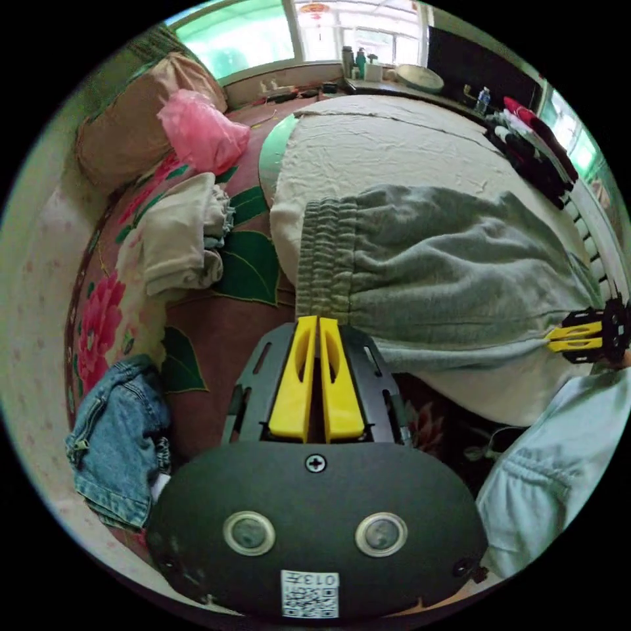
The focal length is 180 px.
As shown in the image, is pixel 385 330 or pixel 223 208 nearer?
pixel 385 330

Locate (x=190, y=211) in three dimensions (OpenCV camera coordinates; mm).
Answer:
(-227, -194, 246)

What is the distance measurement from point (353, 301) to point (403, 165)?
317 millimetres

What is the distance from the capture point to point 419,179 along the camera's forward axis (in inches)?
9.64

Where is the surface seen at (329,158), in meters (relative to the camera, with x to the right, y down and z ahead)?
(0.020, -0.309, 0.272)

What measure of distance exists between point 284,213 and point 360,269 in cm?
15.4

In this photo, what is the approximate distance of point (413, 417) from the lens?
0.239 meters

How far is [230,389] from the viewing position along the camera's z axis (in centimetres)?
28.4

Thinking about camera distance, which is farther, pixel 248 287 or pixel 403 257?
pixel 248 287

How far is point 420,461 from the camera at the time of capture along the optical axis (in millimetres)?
45

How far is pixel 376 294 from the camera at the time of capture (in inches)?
6.54

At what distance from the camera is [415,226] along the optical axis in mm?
177

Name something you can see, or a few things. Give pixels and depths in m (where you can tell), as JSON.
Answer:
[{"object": "tan pillow", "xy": [138, 125]}, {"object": "round cream-covered table", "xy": [394, 144]}, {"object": "gray pants", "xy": [447, 269], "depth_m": 0.158}, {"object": "cream garment", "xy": [181, 236], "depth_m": 0.242}, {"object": "pink bag", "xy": [197, 128]}, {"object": "flowered red bedspread", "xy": [217, 328], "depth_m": 0.310}]

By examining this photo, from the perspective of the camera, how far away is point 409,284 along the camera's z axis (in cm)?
16.7

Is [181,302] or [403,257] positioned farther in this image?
[181,302]

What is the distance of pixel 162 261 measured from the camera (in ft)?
0.794

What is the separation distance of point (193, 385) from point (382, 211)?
1.345 feet

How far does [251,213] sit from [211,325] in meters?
0.255
